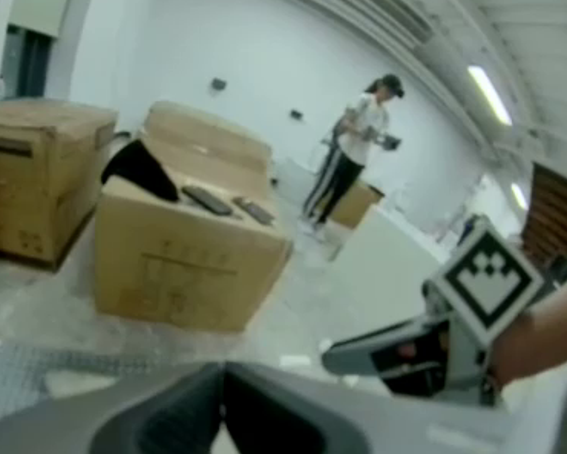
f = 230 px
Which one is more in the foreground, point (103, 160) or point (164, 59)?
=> Point (103, 160) is closer to the camera.
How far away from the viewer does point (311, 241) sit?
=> 2.14 m from the camera.
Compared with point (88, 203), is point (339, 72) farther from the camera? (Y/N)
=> Y
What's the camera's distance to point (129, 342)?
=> Around 0.55 m.
